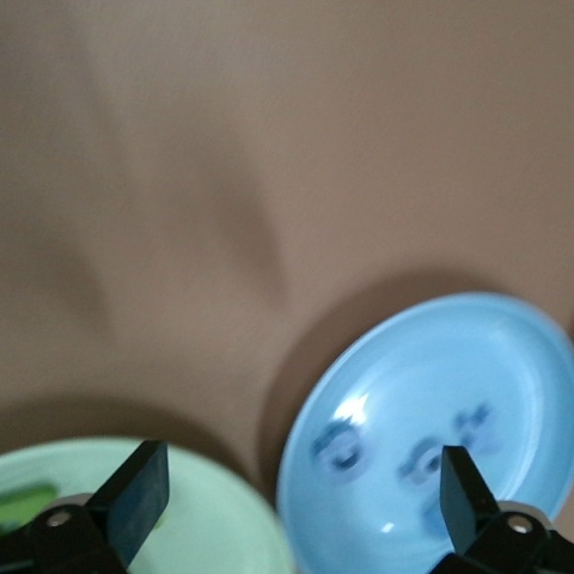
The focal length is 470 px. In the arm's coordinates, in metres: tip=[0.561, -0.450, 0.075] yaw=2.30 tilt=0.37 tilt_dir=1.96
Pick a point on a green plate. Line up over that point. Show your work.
Green plate: pixel (218, 526)
Where the gripper would land: (262, 385)
Gap right in the picture: about -0.028 m
Gap up in the picture: about -0.073 m
Picture right, in the arm's axes = (cos(yaw), sin(yaw)) = (cos(2.30), sin(2.30)) = (-0.666, 0.746)
Picture up, in the arm's axes = (-sin(yaw), cos(yaw)) = (-0.746, -0.666)
Move = gap right * picture right + gap up * picture up = -0.028 * (-0.666, 0.746) + (-0.073) * (-0.746, -0.666) = (0.073, 0.028) m
New position = tip + move = (0.561, -0.450) + (0.073, 0.028) = (0.634, -0.422) m
Length of the move = sqrt(0.073^2 + 0.028^2) = 0.078 m
Already lined up (within 0.02 m)? 0.078 >= 0.02, so no
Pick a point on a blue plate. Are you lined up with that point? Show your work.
Blue plate: pixel (476, 371)
Where the gripper would land: (262, 385)
Gap right in the picture: about 0.128 m
Gap up in the picture: about -0.010 m (measured in the arm's xy plane; from this camera angle, the point appears above the landing spot)
Picture right, in the arm's axes = (cos(yaw), sin(yaw)) = (cos(2.30), sin(2.30)) = (-0.666, 0.746)
Picture up, in the arm's axes = (-sin(yaw), cos(yaw)) = (-0.746, -0.666)
Move = gap right * picture right + gap up * picture up = 0.128 * (-0.666, 0.746) + (-0.010) * (-0.746, -0.666) = (-0.078, 0.102) m
New position = tip + move = (0.561, -0.450) + (-0.078, 0.102) = (0.483, -0.348) m
Length of the move = sqrt((-0.078)^2 + 0.102^2) = 0.128 m
Lined up (within 0.02 m)? 0.128 >= 0.02, so no
